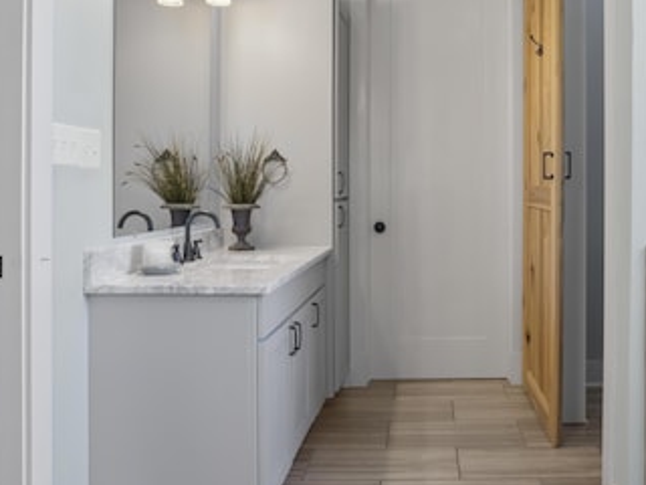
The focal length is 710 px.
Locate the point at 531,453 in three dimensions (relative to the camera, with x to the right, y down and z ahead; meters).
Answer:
(0.84, 0.85, 2.81)

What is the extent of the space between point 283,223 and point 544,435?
5.10 feet

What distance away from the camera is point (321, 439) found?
311 centimetres

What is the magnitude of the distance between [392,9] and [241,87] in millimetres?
1021

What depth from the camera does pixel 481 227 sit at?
386 centimetres

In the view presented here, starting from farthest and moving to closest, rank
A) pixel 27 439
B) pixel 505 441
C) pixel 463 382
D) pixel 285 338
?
pixel 463 382 → pixel 505 441 → pixel 285 338 → pixel 27 439

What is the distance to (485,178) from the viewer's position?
3.84 metres

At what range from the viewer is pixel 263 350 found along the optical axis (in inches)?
86.0

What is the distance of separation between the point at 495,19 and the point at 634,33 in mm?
1972

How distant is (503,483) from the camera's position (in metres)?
2.54

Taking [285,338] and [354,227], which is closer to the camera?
[285,338]

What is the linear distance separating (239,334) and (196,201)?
1075 mm

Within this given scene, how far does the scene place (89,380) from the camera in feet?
7.15

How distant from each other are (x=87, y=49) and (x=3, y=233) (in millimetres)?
626

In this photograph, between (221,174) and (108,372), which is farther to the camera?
(221,174)

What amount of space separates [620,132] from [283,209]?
186 centimetres

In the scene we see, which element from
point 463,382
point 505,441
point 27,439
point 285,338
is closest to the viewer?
point 27,439

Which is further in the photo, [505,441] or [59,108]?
[505,441]

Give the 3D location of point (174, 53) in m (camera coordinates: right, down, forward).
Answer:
(-0.57, -0.74, 2.87)

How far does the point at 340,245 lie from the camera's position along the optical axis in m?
3.79

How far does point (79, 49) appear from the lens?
6.93ft

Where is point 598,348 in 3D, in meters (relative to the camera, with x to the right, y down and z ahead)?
(1.57, 0.61, 3.89)

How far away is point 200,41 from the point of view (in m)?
3.16
